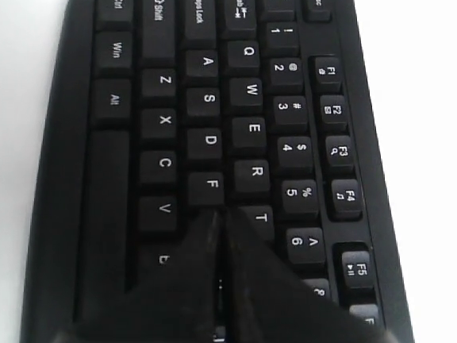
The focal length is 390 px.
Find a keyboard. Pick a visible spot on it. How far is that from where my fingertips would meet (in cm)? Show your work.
Where the fingertips would meet: at (221, 258), depth ≈ 12.0 cm
Keyboard: at (202, 95), depth ≈ 16.9 cm
Ahead = object depth - fingertip depth = 16.9 - 12.0 = 4.9 cm
Right of the fingertips ≈ -0.8 cm
Down from the fingertips ≈ -5.7 cm
Distance = √(ahead² + right² + down²) = √(4.9² + (-0.8)² + (-5.7)²) = 7.6 cm
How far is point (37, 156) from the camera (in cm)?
17.4
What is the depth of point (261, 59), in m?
0.180
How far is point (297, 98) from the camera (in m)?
0.171
